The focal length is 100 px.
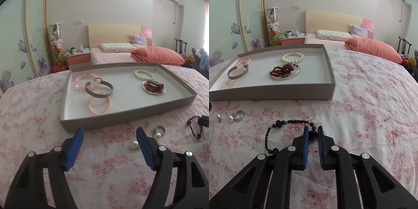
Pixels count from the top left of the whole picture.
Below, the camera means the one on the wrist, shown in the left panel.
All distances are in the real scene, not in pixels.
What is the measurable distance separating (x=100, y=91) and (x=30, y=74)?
136.3cm

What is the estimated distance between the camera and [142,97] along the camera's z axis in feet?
0.73

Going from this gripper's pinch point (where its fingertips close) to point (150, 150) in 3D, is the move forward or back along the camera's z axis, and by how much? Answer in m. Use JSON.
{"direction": "back", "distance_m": 0.058}

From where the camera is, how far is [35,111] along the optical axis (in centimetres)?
20.2

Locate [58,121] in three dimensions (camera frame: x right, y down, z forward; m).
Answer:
(-0.091, 0.033, 0.181)

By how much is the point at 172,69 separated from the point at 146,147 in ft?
1.52

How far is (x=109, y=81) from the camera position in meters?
0.28

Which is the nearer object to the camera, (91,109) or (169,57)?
(91,109)

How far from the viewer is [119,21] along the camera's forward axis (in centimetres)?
156.1

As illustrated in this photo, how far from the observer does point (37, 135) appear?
15.4 cm

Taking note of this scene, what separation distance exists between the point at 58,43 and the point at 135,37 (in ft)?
5.27

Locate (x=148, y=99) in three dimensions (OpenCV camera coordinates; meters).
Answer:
(0.103, -0.012, 0.217)

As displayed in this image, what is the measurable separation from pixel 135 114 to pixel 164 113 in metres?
0.08

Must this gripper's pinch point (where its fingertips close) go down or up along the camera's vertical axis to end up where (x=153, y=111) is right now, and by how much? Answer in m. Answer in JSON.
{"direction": "up", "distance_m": 0.022}

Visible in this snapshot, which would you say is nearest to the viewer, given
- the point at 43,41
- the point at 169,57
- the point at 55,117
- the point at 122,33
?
the point at 55,117

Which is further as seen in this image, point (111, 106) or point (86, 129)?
point (111, 106)

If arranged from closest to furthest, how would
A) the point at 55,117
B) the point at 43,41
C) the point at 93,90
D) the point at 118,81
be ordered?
the point at 55,117 < the point at 93,90 < the point at 118,81 < the point at 43,41

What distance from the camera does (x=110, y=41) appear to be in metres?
1.80

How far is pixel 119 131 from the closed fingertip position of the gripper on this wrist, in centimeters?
3.8

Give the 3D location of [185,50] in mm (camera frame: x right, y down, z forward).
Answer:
(2167, -1473, 1685)

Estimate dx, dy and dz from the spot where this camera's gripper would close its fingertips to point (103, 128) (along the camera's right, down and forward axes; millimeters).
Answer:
(-10, 7, 37)

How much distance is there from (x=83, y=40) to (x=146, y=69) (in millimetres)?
1981

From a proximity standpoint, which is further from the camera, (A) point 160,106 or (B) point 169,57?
(B) point 169,57

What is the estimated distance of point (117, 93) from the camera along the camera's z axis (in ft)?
0.77

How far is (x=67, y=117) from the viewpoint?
0.572 feet

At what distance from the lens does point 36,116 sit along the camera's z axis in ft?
0.62

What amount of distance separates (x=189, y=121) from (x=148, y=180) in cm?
15.9
